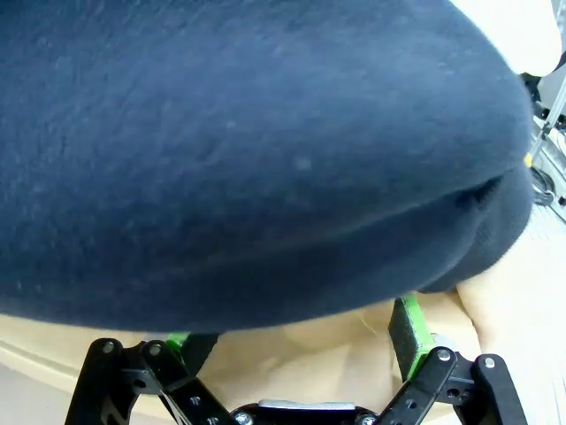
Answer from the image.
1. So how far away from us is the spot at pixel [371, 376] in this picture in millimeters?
223 mm.
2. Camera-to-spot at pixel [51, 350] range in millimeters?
204 mm.
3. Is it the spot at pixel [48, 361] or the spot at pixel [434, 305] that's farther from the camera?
The spot at pixel [434, 305].
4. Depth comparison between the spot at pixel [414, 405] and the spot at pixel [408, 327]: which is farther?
The spot at pixel [408, 327].
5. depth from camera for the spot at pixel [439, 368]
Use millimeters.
88 mm.
